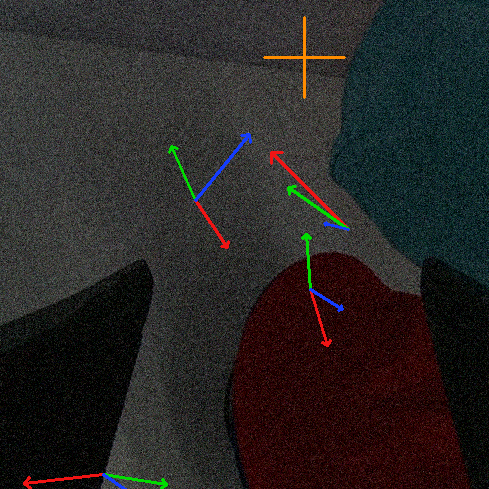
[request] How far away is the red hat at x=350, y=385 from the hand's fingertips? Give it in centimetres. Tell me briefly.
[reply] 19.0 centimeters, roughly.
